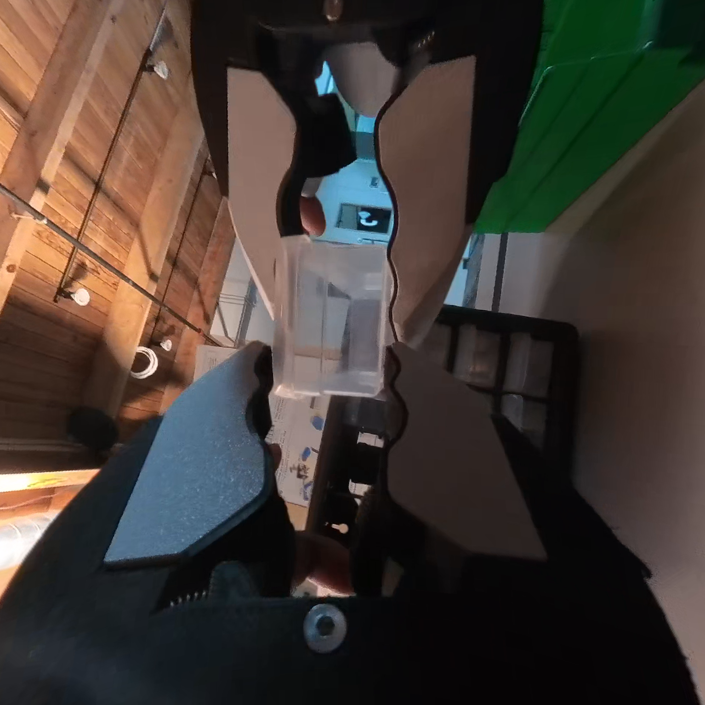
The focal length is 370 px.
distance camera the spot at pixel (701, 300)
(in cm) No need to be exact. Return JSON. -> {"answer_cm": 23}
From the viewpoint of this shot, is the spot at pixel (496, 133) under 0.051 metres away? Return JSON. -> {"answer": false}
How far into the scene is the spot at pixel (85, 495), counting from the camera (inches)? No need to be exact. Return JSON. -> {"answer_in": 3}
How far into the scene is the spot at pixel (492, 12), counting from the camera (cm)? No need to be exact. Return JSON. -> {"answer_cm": 10}
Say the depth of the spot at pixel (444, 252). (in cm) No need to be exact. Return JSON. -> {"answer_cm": 12}
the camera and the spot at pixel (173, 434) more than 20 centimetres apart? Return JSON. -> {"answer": false}
